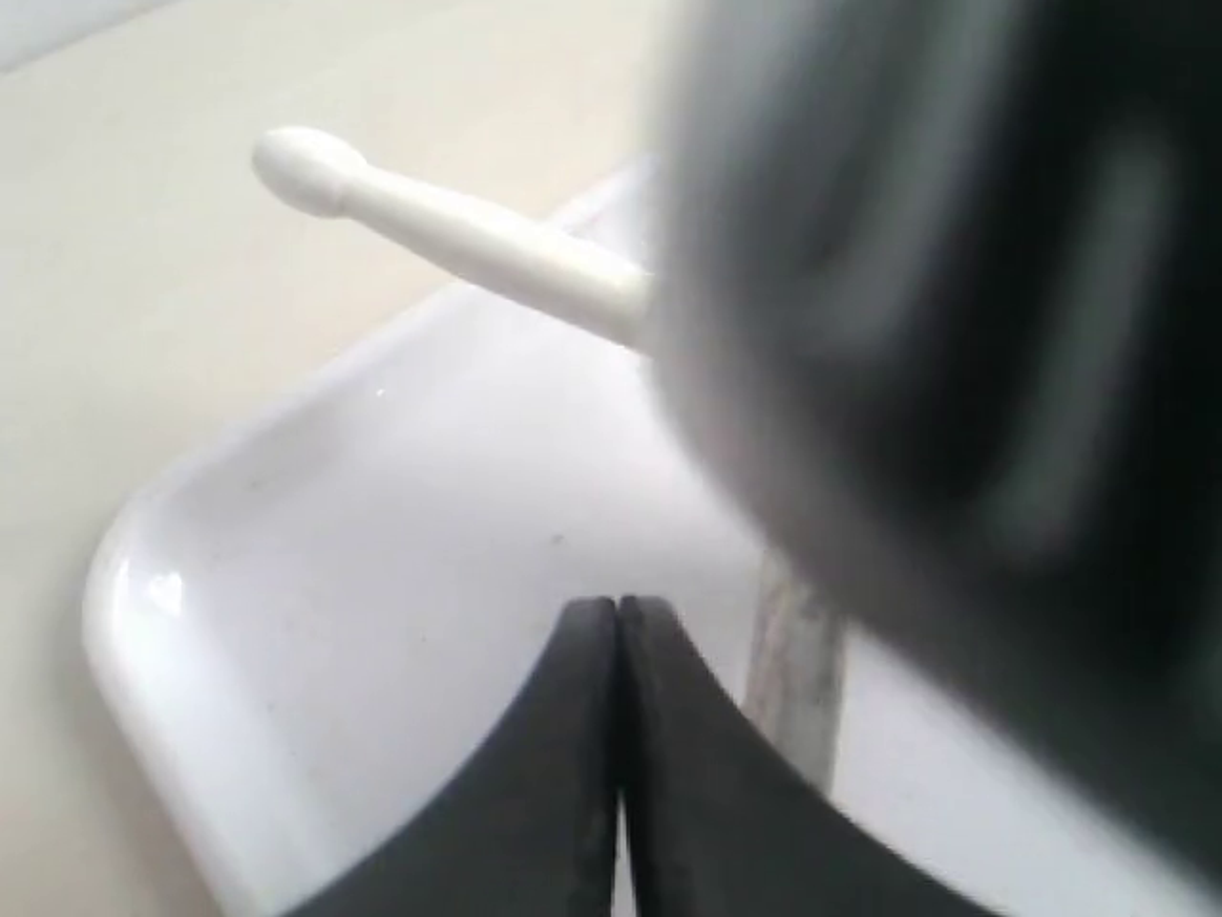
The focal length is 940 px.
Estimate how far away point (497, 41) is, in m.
0.256
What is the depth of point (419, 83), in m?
0.249
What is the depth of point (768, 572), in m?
0.180
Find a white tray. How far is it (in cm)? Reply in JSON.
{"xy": [329, 597], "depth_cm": 18.3}
